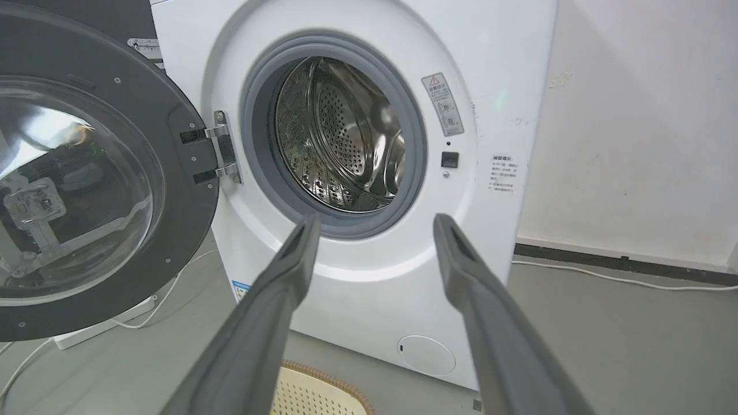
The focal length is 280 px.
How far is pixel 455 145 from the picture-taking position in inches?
14.72

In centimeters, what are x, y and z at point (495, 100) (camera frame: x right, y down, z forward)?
(14.4, -11.7, 31.8)

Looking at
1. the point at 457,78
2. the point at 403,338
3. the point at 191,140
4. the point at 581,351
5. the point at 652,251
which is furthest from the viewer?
the point at 652,251

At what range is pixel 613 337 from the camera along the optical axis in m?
0.64

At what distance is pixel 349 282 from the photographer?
0.53 m

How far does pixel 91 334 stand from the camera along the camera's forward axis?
72.6 cm

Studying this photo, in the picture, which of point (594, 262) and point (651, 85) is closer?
point (651, 85)

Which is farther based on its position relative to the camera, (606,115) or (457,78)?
(606,115)

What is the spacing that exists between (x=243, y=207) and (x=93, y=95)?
28.7 cm

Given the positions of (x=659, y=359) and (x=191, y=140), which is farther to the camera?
(x=659, y=359)

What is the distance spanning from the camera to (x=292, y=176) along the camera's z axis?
60.9 cm

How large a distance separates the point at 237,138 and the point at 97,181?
0.21 metres

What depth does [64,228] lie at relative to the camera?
1.234 ft

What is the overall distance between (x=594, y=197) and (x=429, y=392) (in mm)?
694

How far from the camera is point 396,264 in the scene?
1.602 ft

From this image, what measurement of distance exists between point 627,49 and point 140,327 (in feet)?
4.68

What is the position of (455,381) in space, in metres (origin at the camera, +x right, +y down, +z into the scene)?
(0.172, 0.349, 0.548)

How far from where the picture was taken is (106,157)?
0.38m

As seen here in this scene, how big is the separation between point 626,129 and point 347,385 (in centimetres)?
88.1

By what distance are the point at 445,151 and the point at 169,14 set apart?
491 millimetres

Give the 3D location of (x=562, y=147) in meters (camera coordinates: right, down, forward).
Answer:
(0.537, -0.157, 0.771)

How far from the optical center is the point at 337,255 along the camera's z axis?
53.8 centimetres

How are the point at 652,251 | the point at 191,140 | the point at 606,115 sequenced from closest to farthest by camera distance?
the point at 191,140 → the point at 606,115 → the point at 652,251
